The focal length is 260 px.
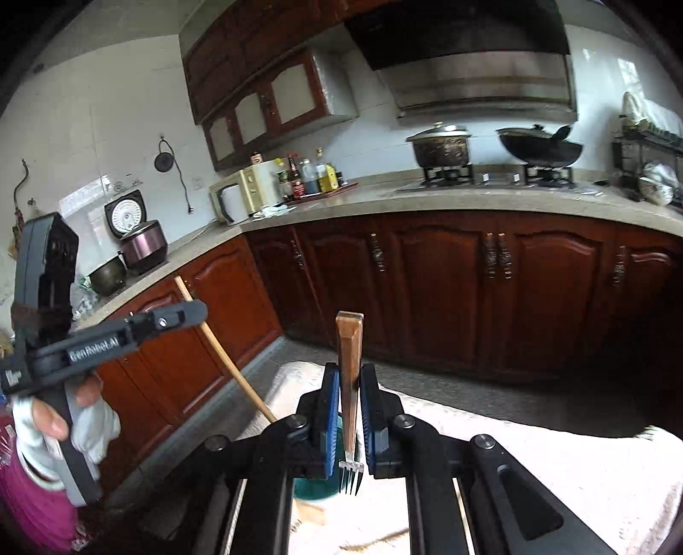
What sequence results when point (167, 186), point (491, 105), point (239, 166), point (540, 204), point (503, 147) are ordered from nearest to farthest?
point (540, 204) → point (491, 105) → point (503, 147) → point (167, 186) → point (239, 166)

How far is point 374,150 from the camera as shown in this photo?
123.9 cm

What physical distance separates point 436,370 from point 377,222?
718 millimetres

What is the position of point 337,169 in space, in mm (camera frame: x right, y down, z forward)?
(-54, -786, 1422)

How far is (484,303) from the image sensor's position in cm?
78.7

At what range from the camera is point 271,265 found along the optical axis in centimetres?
130.2

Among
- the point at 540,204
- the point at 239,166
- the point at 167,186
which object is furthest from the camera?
the point at 239,166

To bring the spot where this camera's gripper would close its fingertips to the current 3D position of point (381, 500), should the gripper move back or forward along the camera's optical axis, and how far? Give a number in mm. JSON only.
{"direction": "forward", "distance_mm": 173}

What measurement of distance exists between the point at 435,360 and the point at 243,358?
3.334 feet

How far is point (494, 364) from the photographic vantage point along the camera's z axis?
34.74 inches

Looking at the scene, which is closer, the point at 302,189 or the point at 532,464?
the point at 532,464

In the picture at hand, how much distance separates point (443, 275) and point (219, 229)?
1.226 m

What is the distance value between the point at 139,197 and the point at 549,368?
214.7 cm

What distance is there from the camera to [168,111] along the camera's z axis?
113.7 centimetres

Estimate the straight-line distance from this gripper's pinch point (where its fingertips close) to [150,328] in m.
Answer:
0.132

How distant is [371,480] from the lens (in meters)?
0.336

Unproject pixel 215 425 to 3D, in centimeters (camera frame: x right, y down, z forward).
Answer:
(-67.9, 64.8, 113.0)

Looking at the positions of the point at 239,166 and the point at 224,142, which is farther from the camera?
the point at 239,166

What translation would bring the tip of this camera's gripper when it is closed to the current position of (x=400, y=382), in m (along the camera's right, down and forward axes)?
(0.248, 0.333, 1.011)

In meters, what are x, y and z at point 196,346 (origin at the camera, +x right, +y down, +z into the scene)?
(-0.736, 0.222, 1.128)

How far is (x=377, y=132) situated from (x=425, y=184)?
570 mm

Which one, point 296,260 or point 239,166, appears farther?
point 239,166

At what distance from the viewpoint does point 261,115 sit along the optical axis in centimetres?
113.2

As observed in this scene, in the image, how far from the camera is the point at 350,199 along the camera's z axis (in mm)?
934

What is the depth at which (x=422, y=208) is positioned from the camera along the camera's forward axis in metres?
0.721

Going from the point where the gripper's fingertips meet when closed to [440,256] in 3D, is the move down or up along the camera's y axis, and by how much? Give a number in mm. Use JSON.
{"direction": "up", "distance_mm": 180}

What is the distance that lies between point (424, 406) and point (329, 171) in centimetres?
117.4
